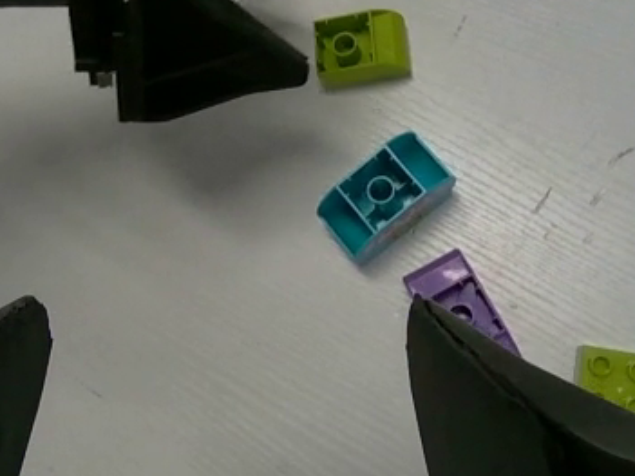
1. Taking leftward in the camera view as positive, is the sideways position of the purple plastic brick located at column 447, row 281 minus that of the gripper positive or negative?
Negative
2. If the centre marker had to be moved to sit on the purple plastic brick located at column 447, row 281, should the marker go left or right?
Right
